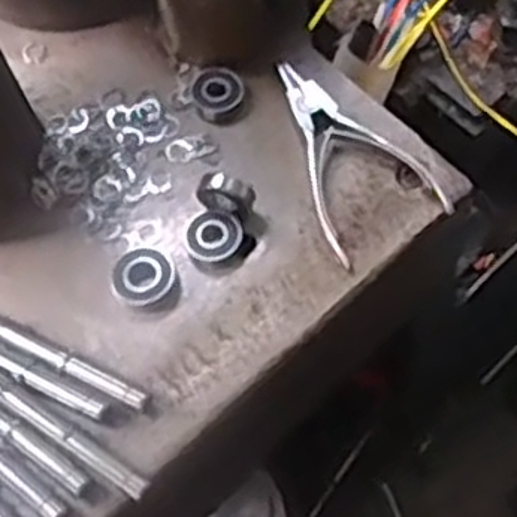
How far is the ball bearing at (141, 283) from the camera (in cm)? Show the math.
Opposite edges: (111, 279), (179, 279)
True size across the line of sight ≈ 3.6 cm
Size in the image = 179 - 111 = 68 px
Focal length ≈ 980 px
Distance from the camera = focal length * true size / size in the image = 980 * 3.6 / 68 = 51.9 cm
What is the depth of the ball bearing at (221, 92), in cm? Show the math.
Opposite edges: (189, 95), (247, 95)
True size across the line of sight ≈ 3.5 cm
Size in the image = 247 - 189 = 58 px
Distance from the camera = focal length * true size / size in the image = 980 * 3.5 / 58 = 59.1 cm
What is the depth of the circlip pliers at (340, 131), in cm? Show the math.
Opposite edges: (277, 65), (454, 211)
True size across the line of sight ≈ 13.1 cm
Size in the image = sqrt((454 - 277)^2 + (211 - 65)^2) = 229 px
Distance from the camera = focal length * true size / size in the image = 980 * 13.1 / 229 = 56.1 cm
